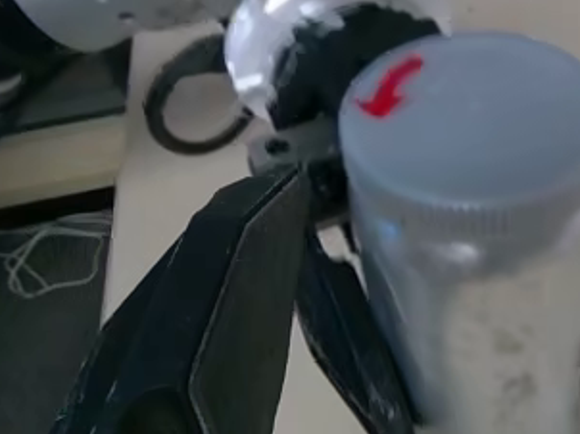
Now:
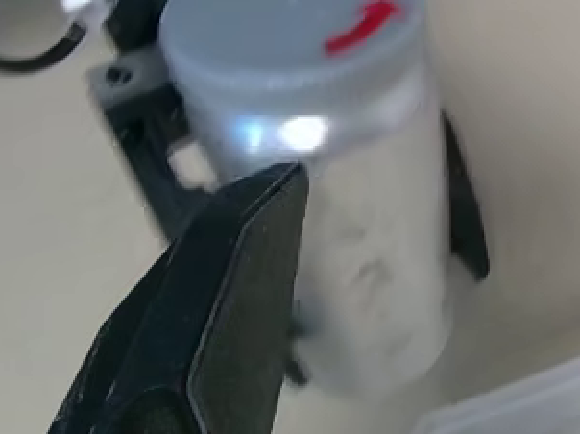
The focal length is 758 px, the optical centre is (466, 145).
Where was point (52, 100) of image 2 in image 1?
[206, 184]
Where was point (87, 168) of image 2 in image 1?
hidden
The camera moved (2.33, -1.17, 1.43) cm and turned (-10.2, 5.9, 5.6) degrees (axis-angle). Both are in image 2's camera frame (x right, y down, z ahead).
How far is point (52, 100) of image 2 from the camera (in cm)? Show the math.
Match in image 1: (206, 184)
Lens distortion: small
Corrected for the turn = (206, 184) rotated by (10.2, -5.9, -5.6) degrees = (113, 78)
Shift in x = 113 − 52 = 61 px
Pixels from centre = 113 − 466 = -353 px
Depth = (focal length × move right − pixels from centre × move ahead) / shift = (758 × 2.33 − (-353) × 1.43) / 61 = (1766.14 − (-504.79)) / 61 = 2270.93 / 61 = 37.2 cm
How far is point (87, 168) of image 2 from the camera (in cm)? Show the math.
Match in image 1: hidden, so can't triangulate
Estimated depth ≈ 34.3 cm
